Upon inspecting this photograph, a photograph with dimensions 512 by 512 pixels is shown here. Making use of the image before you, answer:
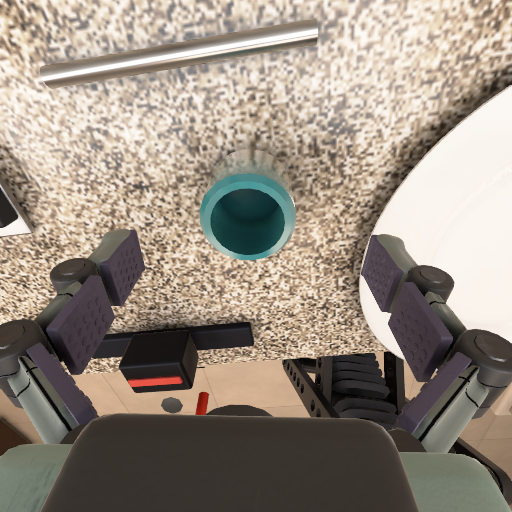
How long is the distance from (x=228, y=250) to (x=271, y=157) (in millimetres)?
70

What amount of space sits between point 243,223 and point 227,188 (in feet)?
0.21

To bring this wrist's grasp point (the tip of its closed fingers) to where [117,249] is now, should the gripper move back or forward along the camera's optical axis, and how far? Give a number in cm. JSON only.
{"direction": "back", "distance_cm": 2.1}

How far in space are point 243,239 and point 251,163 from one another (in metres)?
0.05

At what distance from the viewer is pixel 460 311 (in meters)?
0.28

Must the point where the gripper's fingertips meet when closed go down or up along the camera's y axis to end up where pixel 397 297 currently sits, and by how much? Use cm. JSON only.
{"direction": "down", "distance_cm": 1.9}

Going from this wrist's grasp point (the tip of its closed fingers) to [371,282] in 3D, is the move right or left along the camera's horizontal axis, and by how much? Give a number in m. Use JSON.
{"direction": "right", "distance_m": 0.053}

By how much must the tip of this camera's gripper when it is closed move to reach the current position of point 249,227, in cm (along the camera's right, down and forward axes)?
(-0.4, -1.9, 7.8)

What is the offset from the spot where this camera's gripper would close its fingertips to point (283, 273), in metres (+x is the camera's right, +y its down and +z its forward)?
(0.026, 0.018, 0.124)

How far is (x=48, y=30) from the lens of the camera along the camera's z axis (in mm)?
168

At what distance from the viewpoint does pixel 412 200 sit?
20.5 cm

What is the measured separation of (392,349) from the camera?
0.960ft

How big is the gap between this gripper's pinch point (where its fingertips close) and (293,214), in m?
0.04

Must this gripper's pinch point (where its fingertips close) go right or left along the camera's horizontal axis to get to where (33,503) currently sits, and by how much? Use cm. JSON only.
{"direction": "left", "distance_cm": 2.9}

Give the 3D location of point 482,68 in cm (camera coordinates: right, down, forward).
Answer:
(13.6, -11.3, 17.6)

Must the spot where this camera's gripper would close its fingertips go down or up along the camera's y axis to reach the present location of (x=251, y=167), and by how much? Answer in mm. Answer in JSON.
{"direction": "up", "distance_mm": 48}

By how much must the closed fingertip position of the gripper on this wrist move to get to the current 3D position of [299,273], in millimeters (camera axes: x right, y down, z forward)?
(40, 18, 123)

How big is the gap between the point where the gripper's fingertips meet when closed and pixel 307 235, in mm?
111

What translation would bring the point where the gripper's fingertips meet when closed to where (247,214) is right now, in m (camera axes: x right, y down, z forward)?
(-0.005, -0.029, 0.083)

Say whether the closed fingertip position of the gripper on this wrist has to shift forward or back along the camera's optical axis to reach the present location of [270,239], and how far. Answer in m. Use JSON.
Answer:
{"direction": "forward", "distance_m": 0.051}
